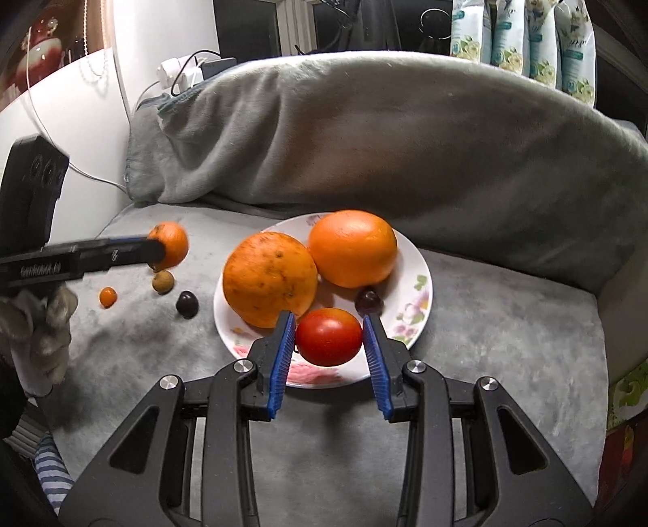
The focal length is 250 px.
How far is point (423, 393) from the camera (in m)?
0.065
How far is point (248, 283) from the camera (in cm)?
15.7
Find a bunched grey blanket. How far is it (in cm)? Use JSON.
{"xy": [385, 142], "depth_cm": 20.1}
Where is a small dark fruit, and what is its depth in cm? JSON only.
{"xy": [369, 301], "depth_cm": 19.3}
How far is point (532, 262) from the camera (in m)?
0.198
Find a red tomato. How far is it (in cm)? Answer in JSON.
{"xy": [329, 341], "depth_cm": 11.1}
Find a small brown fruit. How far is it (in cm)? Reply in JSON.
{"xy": [163, 283], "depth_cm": 23.2}
